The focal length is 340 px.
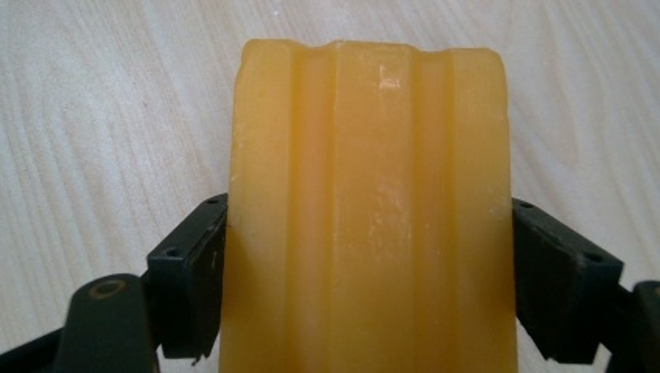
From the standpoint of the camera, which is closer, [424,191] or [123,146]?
[424,191]

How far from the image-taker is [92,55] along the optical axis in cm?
12.5

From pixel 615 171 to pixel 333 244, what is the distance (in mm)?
139

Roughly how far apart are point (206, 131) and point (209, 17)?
45 mm

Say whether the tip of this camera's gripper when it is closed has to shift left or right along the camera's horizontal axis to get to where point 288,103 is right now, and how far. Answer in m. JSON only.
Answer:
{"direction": "left", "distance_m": 0.019}

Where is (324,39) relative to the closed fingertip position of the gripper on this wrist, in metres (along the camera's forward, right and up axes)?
(0.023, -0.011, 0.065)

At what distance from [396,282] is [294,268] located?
24 millimetres

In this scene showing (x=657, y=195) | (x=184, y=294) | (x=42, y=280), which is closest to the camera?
(x=184, y=294)

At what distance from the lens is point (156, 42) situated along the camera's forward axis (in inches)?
5.04

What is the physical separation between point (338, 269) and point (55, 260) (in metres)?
0.10

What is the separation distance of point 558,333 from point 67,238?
0.15 metres

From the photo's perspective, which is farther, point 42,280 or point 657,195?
point 657,195

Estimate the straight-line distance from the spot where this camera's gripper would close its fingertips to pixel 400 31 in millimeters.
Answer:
77

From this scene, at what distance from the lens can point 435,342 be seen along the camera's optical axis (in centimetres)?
7.7

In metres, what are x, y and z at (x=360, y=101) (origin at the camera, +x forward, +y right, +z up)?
(0.082, 0.008, 0.021)

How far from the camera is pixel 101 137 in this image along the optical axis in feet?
0.40

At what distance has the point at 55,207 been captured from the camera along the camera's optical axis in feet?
0.39

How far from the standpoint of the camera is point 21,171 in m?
0.12

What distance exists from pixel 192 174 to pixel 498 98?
102mm

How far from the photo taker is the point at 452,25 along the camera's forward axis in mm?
141

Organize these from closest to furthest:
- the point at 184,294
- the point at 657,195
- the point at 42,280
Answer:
the point at 184,294, the point at 42,280, the point at 657,195

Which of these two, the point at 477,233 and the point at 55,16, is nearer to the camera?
the point at 477,233

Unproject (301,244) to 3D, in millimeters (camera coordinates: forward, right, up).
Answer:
(79, -7, -14)

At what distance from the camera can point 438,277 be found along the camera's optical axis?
0.258ft

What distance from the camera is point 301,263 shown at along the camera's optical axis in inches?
3.09

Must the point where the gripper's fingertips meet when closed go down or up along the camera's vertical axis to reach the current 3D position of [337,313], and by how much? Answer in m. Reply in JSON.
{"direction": "down", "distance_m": 0.022}

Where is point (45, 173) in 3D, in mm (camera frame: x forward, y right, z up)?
(119, -100, 5)
